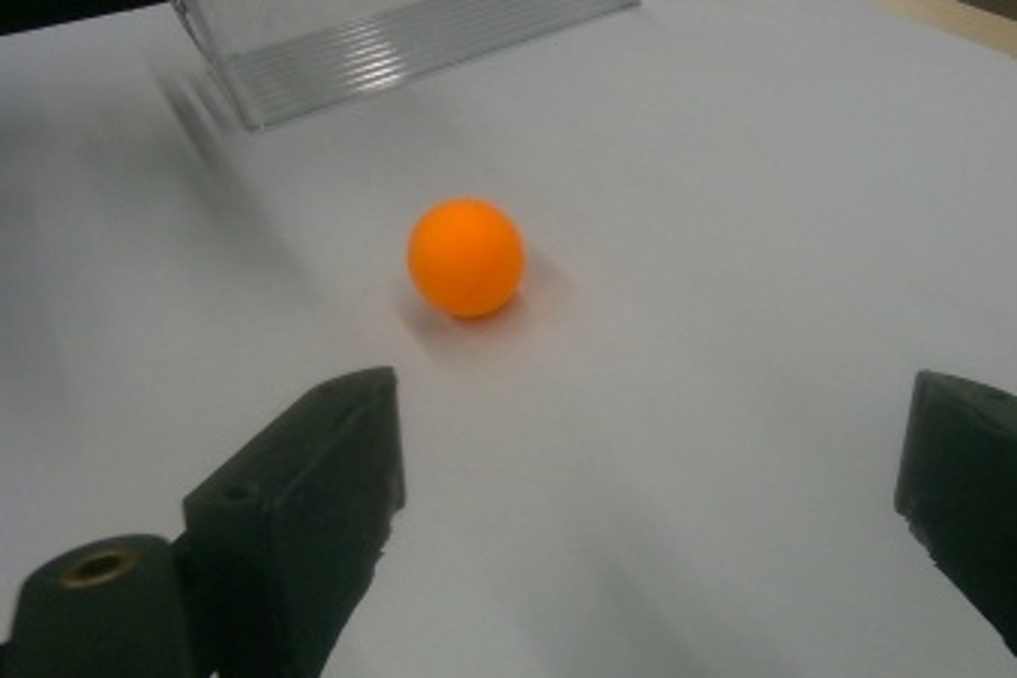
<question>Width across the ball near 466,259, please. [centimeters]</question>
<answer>4</answer>
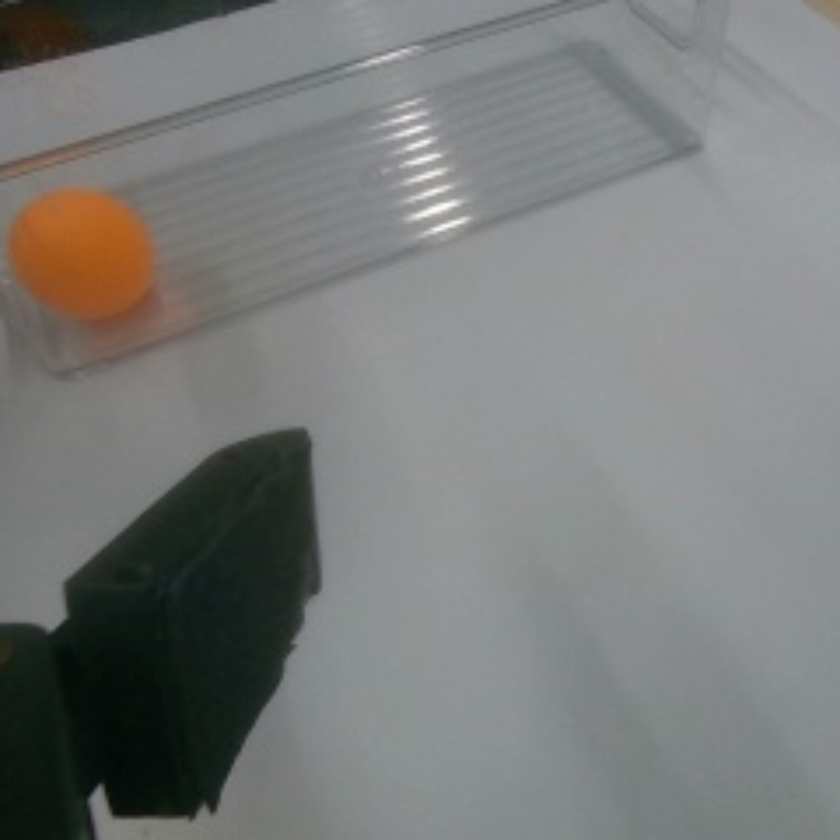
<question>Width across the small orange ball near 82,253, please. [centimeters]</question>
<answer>4</answer>
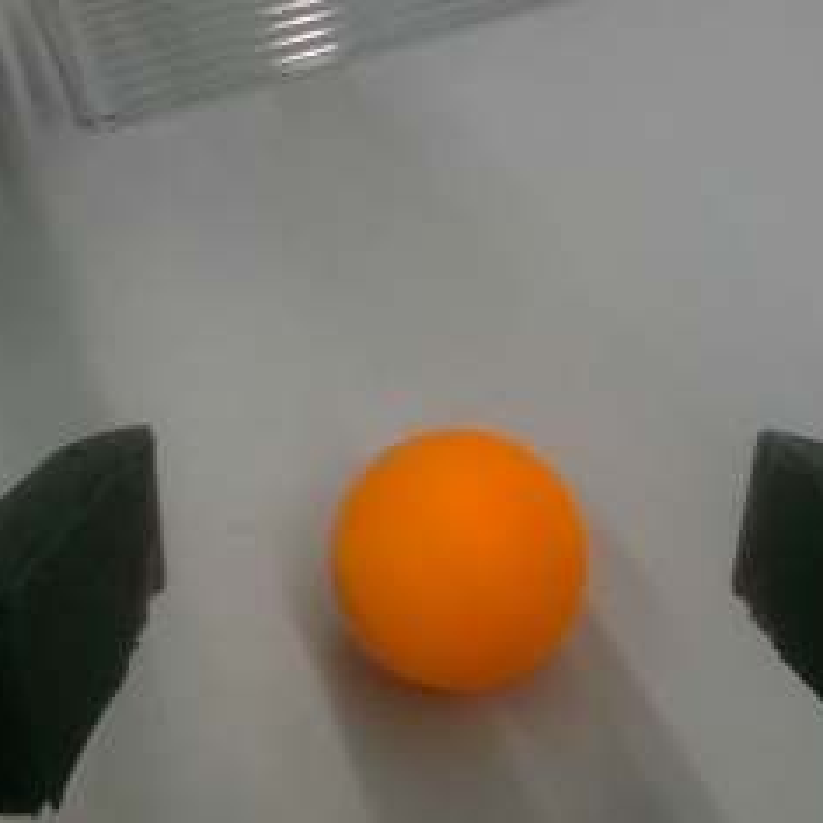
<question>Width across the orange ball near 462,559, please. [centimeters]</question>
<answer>4</answer>
